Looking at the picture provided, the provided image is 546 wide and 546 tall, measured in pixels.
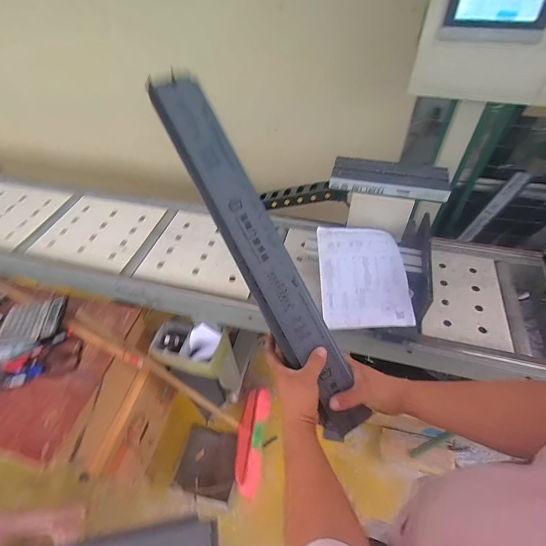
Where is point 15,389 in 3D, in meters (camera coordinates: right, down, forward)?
(-0.665, 0.302, 0.829)

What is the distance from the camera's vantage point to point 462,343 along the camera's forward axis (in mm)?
750

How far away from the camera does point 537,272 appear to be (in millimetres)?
892

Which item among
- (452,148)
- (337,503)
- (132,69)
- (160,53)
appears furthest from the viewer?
(132,69)

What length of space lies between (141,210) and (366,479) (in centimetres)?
132.6

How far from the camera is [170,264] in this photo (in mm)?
972

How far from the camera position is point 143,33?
1209mm

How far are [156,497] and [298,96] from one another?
65.06 inches

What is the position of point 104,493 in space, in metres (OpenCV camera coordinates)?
(-0.579, 0.759, 1.100)

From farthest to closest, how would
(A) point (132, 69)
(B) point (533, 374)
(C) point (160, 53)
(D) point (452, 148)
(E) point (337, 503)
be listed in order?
(A) point (132, 69)
(C) point (160, 53)
(D) point (452, 148)
(B) point (533, 374)
(E) point (337, 503)

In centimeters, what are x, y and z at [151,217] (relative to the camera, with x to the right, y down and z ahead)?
(-41.8, -19.3, 110.5)

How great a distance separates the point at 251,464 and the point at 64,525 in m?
0.676

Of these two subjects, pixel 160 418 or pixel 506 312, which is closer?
pixel 506 312

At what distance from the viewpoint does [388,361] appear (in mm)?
820

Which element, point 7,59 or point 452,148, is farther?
point 7,59

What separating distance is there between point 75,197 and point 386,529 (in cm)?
127.4

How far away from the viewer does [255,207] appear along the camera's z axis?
1.704ft

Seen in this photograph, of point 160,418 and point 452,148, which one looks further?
point 160,418

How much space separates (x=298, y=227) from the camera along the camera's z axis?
1066 mm

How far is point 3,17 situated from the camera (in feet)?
4.333

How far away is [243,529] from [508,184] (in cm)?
165.4

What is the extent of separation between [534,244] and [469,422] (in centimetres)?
173.0

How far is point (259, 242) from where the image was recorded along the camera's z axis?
0.515m
